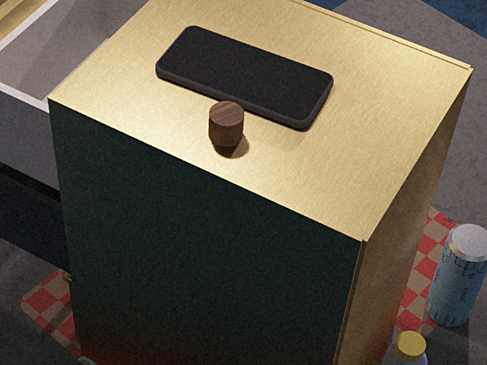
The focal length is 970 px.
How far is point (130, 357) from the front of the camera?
3.386 feet

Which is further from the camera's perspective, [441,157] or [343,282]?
[441,157]

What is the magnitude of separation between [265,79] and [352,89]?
0.07m

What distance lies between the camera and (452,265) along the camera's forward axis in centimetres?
106.2

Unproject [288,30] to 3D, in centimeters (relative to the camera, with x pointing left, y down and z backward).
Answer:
(-4.0, -13.5, -86.6)

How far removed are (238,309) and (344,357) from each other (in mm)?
103

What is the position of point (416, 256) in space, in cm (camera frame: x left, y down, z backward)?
(-21.5, 9.2, -120.9)

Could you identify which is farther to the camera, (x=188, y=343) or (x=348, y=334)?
(x=188, y=343)

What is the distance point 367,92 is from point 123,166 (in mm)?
213

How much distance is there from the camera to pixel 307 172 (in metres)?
0.75

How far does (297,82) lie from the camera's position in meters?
0.81

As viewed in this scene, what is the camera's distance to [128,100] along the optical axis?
796 mm

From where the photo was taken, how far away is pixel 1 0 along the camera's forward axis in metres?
2.07

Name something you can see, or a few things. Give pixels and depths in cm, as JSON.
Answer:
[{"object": "phone", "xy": [245, 75], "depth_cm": 81.2}, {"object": "can", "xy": [458, 275], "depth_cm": 106.7}]

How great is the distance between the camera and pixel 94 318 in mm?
1013

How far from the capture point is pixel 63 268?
997 mm

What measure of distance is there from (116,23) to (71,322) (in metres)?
0.35

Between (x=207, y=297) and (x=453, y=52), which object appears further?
(x=453, y=52)
